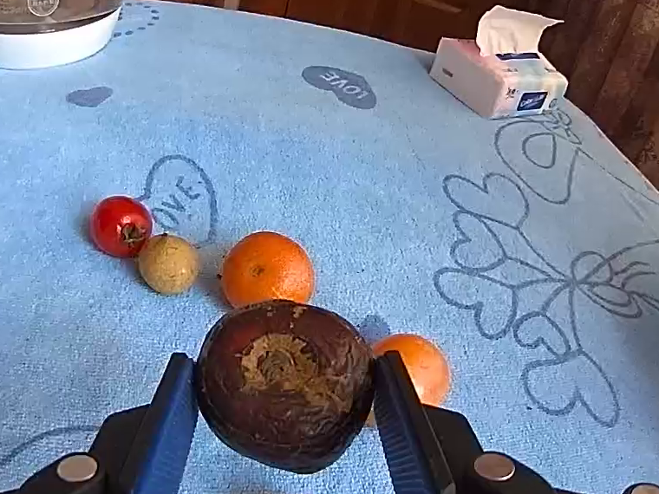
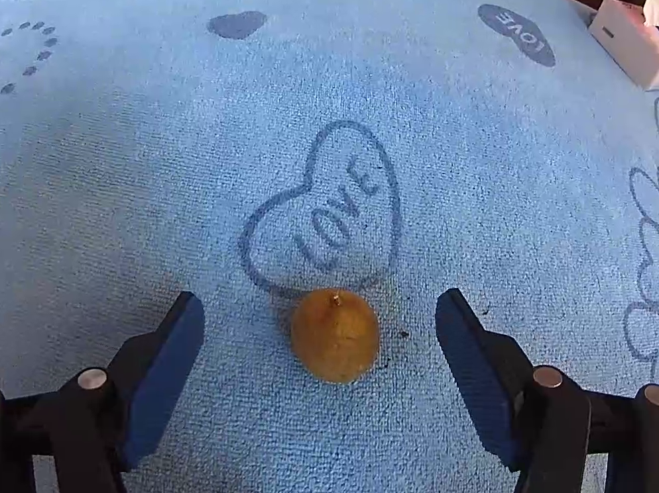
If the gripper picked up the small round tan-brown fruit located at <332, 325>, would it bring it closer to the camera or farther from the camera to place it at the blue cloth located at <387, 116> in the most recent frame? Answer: Farther
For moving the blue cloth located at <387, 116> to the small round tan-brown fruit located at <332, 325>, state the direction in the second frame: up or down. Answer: Down
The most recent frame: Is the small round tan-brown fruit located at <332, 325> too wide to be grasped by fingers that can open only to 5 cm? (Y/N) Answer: N
